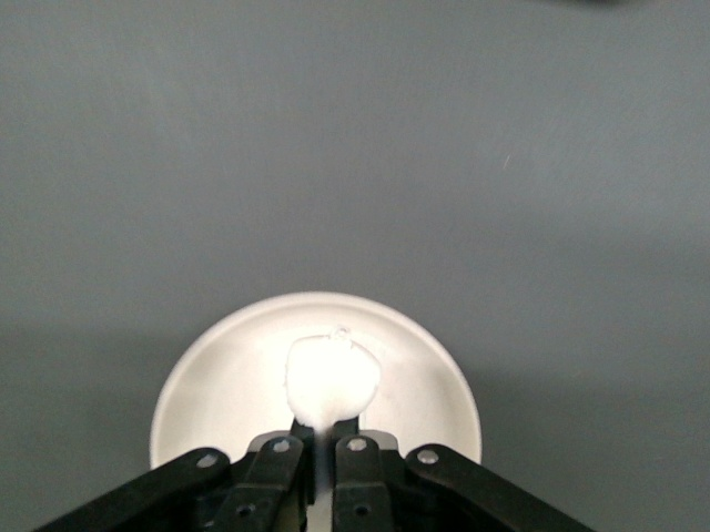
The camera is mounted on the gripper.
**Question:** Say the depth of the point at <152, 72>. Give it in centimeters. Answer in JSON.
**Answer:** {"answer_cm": 26.2}

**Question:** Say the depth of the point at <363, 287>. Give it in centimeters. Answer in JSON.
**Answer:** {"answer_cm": 28.1}

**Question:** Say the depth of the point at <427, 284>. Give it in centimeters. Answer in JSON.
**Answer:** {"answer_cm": 28.2}

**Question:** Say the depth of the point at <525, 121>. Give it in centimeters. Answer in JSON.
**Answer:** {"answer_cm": 27.4}

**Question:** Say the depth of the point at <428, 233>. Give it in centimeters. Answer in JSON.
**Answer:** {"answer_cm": 27.9}

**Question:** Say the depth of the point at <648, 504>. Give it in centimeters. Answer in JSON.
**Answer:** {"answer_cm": 30.5}

